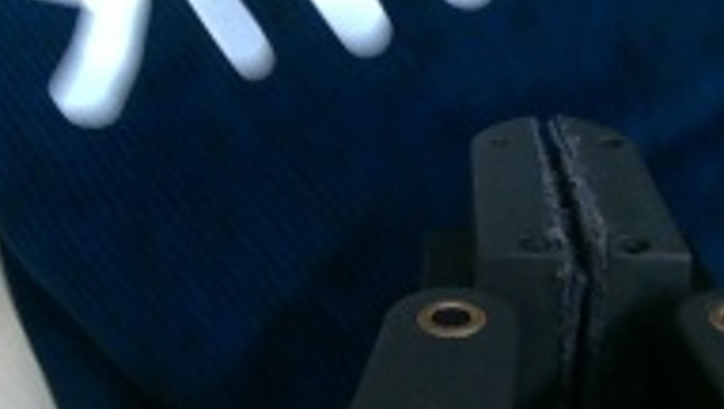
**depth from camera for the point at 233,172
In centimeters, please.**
around 15.1cm

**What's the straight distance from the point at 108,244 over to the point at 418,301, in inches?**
around 3.4in

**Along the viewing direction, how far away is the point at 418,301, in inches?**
around 3.0in

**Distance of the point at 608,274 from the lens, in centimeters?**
around 7.9cm

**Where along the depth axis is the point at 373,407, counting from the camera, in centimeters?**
around 6.3cm

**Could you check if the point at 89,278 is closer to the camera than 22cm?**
yes

